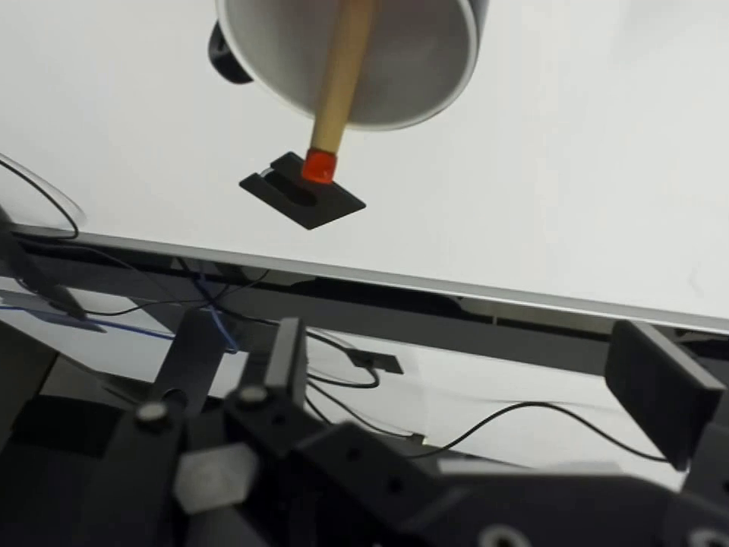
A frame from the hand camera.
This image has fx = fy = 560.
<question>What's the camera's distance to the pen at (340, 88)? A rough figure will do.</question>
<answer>0.20 metres</answer>
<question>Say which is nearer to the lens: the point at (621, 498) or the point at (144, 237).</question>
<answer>the point at (621, 498)</answer>
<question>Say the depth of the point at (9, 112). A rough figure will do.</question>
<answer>0.45 metres</answer>
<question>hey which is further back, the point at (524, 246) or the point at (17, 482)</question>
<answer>the point at (17, 482)</answer>
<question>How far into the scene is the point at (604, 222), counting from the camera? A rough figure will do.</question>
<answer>0.38 metres</answer>
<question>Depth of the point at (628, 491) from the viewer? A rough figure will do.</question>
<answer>0.09 metres</answer>
